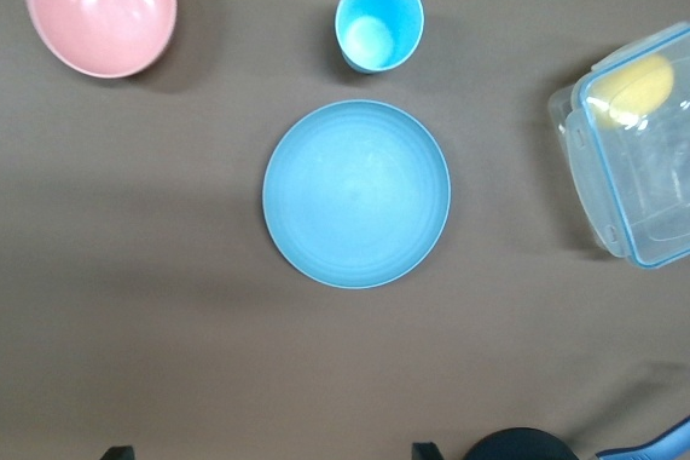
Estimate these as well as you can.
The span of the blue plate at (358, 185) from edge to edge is 8.0 inches.
